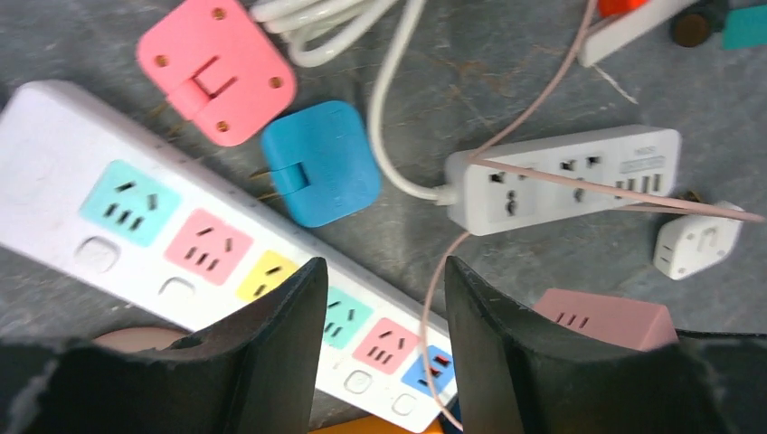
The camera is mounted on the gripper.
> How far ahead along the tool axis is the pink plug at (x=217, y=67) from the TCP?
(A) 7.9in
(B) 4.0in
(B) 4.0in
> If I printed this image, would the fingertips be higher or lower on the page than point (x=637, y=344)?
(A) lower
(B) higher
(B) higher
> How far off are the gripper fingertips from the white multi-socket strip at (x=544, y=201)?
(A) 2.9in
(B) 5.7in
(B) 5.7in
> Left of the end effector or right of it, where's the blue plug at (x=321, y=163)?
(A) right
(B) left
(B) left
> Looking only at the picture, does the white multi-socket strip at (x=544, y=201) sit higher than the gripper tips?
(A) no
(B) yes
(B) yes
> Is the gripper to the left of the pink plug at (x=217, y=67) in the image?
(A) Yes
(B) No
(B) No
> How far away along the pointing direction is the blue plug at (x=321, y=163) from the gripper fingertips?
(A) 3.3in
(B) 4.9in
(A) 3.3in
